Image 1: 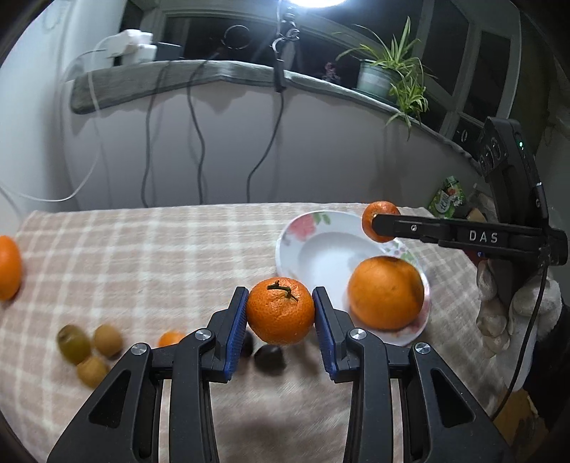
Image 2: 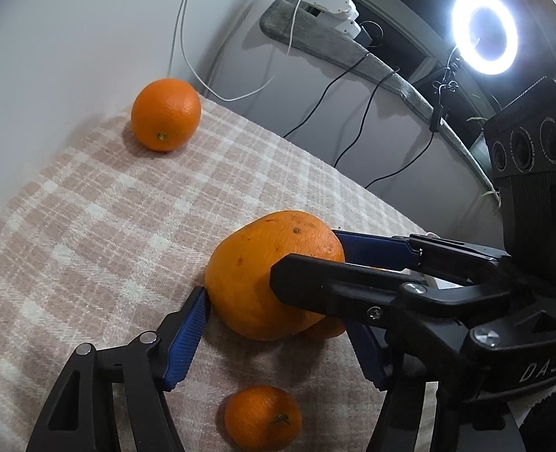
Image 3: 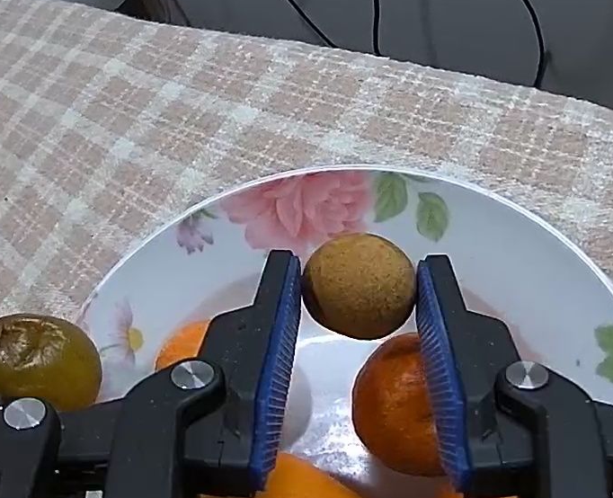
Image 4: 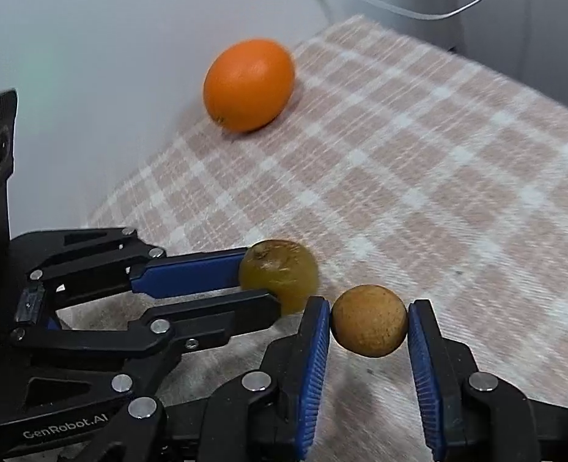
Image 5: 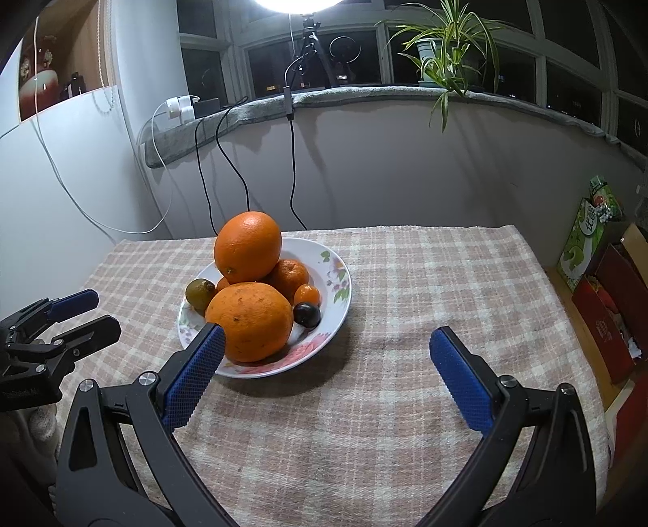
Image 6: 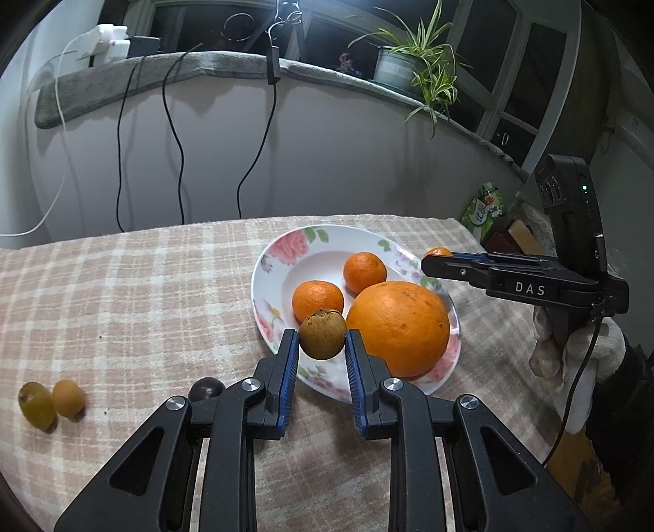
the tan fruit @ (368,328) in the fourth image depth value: 10.9 cm
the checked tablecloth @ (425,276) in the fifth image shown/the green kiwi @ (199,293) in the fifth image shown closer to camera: The green kiwi
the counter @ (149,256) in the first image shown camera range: 19.7 cm
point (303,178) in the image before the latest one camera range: 50.8 cm
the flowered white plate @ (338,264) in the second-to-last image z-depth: 25.2 cm
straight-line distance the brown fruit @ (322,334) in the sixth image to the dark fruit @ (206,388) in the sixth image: 7.7 cm
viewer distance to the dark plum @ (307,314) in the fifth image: 20.9 cm
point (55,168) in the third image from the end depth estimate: 29.1 cm
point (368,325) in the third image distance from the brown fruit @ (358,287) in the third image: 0.9 cm
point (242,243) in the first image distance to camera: 24.4 cm
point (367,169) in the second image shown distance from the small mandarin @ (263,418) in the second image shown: 55.8 cm
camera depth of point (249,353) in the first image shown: 15.0 cm
